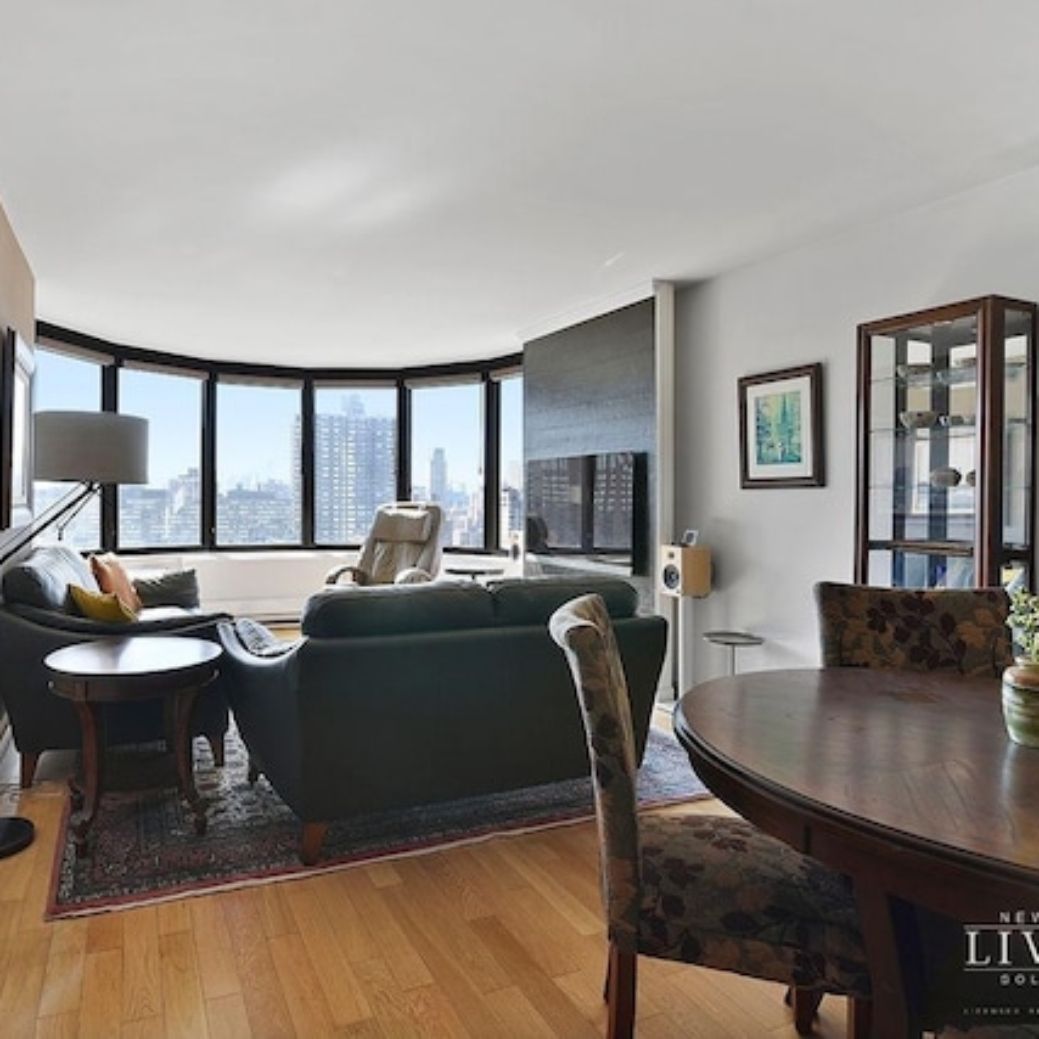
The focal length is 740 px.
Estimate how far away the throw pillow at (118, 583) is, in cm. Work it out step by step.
Opposite edges: (105, 553), (131, 614)
Real size ≈ 37.2 cm
Size in pixels = sqrt((131 - 105)^2 + (614 - 553)^2) = 66 px
Distance = focal length * real size / size in pixels = 740 * 37.2 / 66 = 417.1 cm
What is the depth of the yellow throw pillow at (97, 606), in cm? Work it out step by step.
Opposite edges: (69, 598), (136, 616)
Real size ≈ 30.0 cm
Size in pixels = sqrt((136 - 69)^2 + (616 - 598)^2) = 69 px
Distance = focal length * real size / size in pixels = 740 * 30.0 / 69 = 321.7 cm
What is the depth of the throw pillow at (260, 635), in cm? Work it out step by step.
Opposite edges: (233, 621), (292, 650)
Real size ≈ 25.9 cm
Size in pixels = sqrt((292 - 233)^2 + (650 - 621)^2) = 66 px
Distance = focal length * real size / size in pixels = 740 * 25.9 / 66 = 290.4 cm
